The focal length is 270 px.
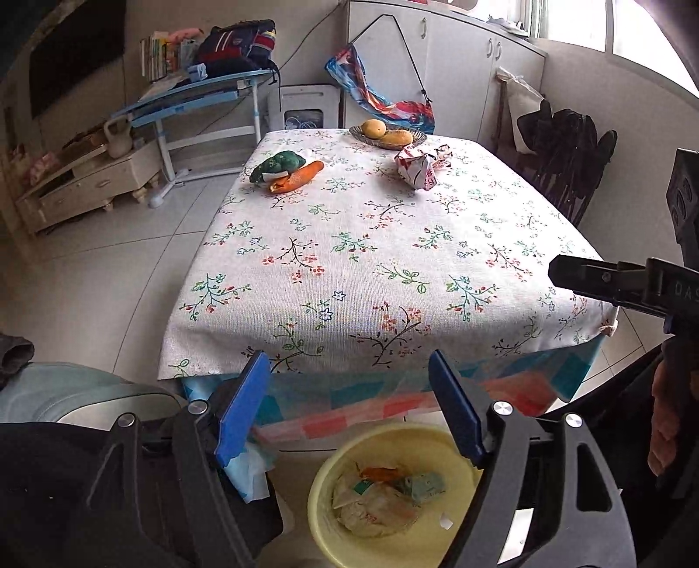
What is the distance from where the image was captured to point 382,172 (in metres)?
0.365

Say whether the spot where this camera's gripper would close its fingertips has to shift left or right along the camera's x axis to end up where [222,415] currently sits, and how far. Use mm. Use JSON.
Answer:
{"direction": "left", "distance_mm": 37}

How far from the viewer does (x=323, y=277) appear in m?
0.206

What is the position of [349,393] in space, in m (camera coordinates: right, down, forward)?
(0.001, 0.114, 0.264)

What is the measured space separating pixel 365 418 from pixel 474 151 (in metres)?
0.560

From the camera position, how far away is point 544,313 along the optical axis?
0.194m

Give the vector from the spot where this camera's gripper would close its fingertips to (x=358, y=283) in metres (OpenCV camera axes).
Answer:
(0.008, -0.035, 0.073)

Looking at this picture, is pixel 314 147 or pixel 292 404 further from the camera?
pixel 314 147

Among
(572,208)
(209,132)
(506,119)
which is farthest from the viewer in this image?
(209,132)

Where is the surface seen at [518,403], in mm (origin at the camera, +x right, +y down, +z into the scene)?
(280, 197, 346)

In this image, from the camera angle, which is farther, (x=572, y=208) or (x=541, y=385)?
(x=572, y=208)

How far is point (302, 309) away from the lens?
0.602ft

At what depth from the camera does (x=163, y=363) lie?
163 mm

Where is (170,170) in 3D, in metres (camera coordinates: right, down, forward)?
(-1.051, -0.672, 1.238)

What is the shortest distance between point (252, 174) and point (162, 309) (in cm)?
65.2

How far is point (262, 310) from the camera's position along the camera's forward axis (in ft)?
0.592

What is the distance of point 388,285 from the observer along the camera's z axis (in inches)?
7.97

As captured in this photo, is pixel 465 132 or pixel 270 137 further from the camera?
pixel 465 132

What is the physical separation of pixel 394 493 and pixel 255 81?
4.738ft

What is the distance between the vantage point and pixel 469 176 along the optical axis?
1.265 feet

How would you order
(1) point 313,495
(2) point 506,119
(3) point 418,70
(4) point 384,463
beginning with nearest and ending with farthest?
(1) point 313,495 → (4) point 384,463 → (3) point 418,70 → (2) point 506,119

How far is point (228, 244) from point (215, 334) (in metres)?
0.095

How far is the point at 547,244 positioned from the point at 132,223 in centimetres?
158.4

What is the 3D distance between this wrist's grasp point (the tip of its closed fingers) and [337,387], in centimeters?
13.3

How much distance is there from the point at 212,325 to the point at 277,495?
431mm

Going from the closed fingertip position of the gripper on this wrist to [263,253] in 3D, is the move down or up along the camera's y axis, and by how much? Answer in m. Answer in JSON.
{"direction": "up", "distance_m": 0.061}

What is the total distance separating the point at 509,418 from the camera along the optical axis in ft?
0.204
